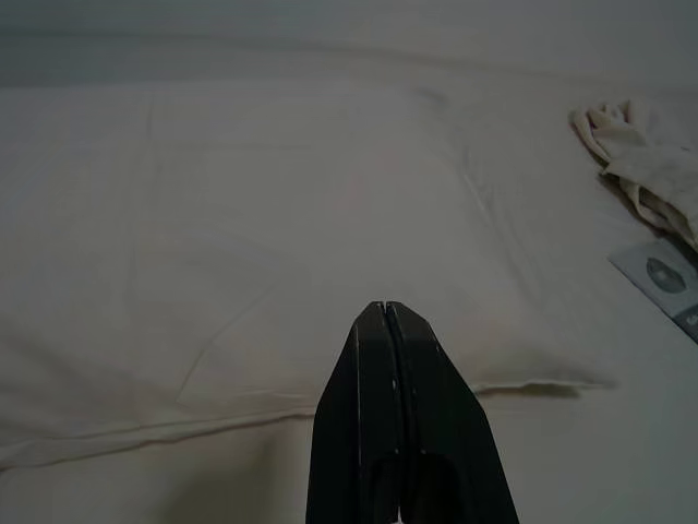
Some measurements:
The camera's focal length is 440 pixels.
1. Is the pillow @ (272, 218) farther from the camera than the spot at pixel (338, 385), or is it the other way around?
the pillow @ (272, 218)
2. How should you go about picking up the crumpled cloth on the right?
Pinch a raised fold of the cloth and lift it slowly, so it doesn't drag the card-like item next to it.
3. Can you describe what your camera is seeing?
In dim light, a pale pillow lies on a whitish surface, with a crumpled light cloth and a small grey card-like packet off to the right and dark gripper jaws at the bottom.
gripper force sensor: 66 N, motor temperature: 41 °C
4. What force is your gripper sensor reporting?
The gripper force sensor reports 66 N.
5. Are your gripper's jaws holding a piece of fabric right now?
No, they're empty.
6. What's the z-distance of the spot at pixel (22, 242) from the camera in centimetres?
29.9 cm
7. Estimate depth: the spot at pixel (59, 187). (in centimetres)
33.2 cm
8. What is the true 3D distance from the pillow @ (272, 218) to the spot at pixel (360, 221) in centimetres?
6.7 cm
